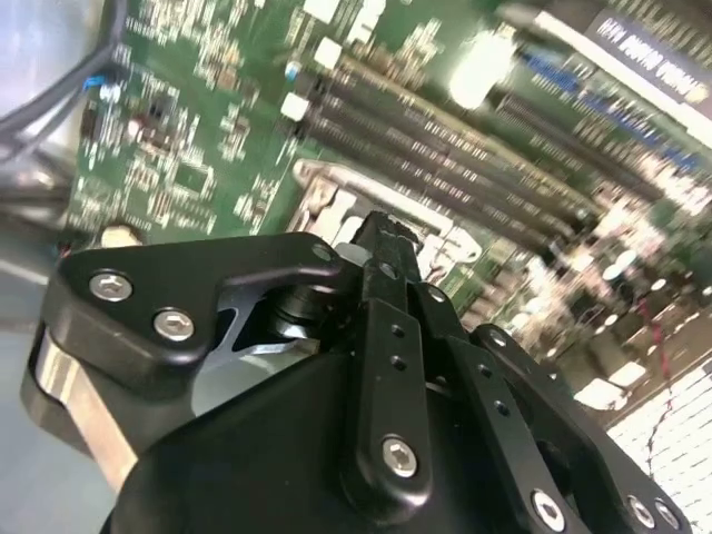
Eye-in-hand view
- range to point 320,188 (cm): 20
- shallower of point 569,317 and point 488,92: point 488,92
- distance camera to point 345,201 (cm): 20
